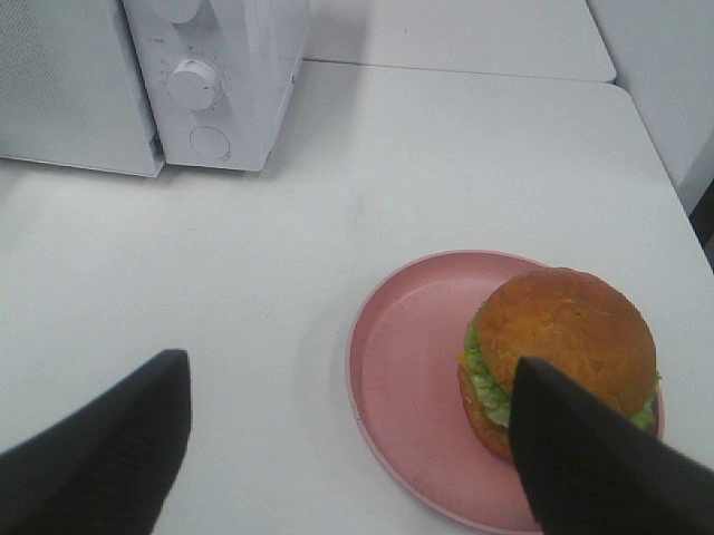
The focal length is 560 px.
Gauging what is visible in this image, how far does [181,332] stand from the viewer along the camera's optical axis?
420 mm

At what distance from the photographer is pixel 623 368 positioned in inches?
11.97

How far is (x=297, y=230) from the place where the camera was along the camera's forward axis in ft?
1.620

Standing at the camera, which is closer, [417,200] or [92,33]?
[92,33]

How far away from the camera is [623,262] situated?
481mm

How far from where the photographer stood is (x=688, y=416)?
0.386 metres

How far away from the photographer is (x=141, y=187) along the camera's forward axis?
1.722ft

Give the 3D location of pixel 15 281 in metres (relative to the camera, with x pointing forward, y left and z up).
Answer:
(0.448, 0.272, -0.027)

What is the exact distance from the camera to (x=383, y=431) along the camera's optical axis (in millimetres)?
366

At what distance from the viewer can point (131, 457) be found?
3.45 inches

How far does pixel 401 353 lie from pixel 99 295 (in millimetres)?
239

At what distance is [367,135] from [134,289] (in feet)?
0.922

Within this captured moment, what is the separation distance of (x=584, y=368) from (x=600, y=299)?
42 mm

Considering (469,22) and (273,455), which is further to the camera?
(469,22)

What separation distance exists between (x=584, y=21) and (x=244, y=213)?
0.573 m

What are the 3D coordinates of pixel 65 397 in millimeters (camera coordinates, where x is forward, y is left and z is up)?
(382, 198, -102)

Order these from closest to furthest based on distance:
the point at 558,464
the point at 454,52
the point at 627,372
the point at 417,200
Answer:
1. the point at 558,464
2. the point at 627,372
3. the point at 417,200
4. the point at 454,52

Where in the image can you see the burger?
(558,359)

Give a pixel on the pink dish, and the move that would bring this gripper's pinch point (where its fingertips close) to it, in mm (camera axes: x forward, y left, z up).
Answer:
[406,378], offset (273, -34, -61)
